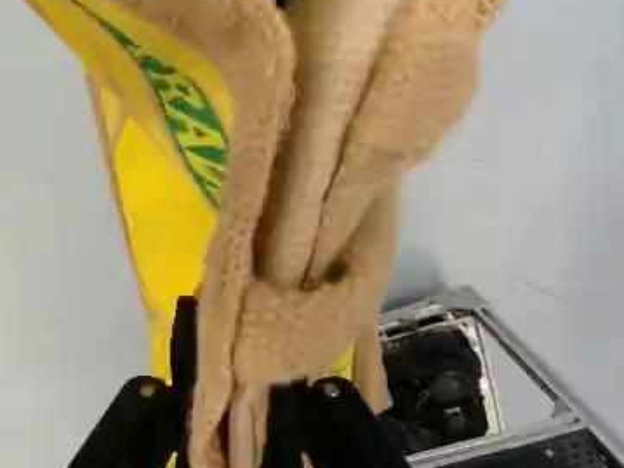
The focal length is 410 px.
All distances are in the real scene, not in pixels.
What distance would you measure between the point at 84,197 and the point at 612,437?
2.245 feet

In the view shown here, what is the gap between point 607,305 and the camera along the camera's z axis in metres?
0.806

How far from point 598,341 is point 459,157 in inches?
16.89

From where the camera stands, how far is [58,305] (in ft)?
2.150

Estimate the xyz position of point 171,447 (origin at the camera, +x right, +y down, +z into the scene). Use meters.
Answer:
(-0.043, 0.065, 0.125)

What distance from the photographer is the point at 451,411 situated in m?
0.677

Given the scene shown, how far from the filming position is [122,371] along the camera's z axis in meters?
0.719

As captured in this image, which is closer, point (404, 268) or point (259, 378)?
point (259, 378)

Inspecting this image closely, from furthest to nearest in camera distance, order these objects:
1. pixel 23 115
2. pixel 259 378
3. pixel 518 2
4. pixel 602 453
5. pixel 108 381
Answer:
pixel 108 381
pixel 518 2
pixel 23 115
pixel 602 453
pixel 259 378

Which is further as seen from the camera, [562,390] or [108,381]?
[108,381]

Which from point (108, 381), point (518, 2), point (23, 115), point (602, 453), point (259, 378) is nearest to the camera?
point (259, 378)

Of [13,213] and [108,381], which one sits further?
[108,381]

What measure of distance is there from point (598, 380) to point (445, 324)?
380 mm

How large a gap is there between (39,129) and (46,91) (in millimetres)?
58

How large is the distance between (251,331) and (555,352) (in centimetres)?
86.7

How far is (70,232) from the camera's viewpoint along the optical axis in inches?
24.20

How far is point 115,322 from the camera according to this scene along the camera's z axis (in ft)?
2.240

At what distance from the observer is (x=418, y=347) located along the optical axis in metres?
0.679

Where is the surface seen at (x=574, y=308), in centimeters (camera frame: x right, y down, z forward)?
(43.6, 12.4, 80.6)

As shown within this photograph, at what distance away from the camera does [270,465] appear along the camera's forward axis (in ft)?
0.349

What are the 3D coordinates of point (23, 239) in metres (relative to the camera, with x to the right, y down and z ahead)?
(-0.465, 0.009, 0.606)

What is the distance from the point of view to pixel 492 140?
690 millimetres

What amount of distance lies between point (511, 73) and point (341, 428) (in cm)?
66.7
